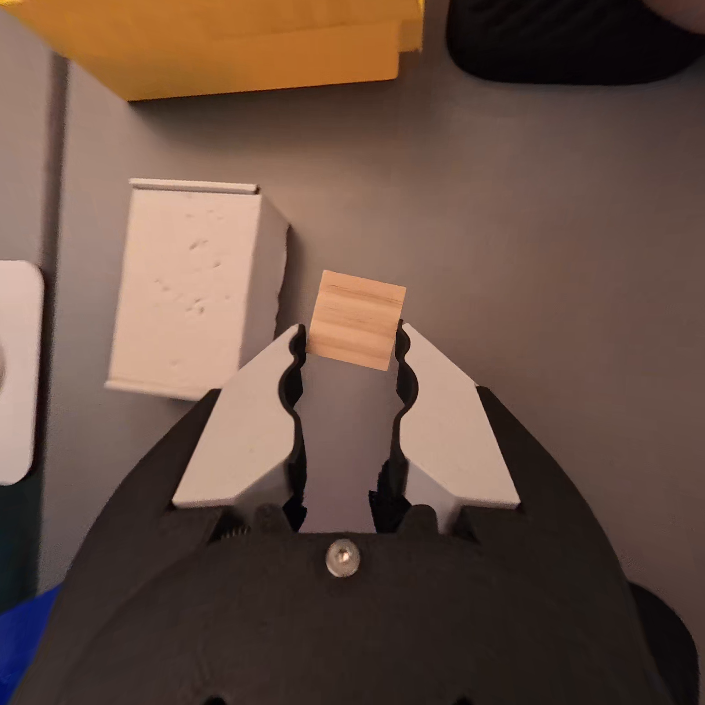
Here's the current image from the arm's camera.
(1) Between pixel x=440, y=401 and pixel x=608, y=101, what's the distance? I need it in cm.
Solution: 29.3
(2) Can you tell how far pixel x=553, y=468 is from the camera? I need it in cm.
Solution: 6.8
(3) Compute the norm of the vector from pixel x=525, y=184 to pixel x=63, y=408. I need it in cm.
Solution: 46.6
(4) What is the direct line distance between pixel x=127, y=297 and pixel x=553, y=468? I need it in cm.
Solution: 27.5
(5) Along the viewing direction, how far away is pixel x=127, y=297? I need it in cm.
Solution: 22.4
(6) What's the distance from my viewpoint to pixel x=438, y=212? I need it in cm.
Solution: 24.1
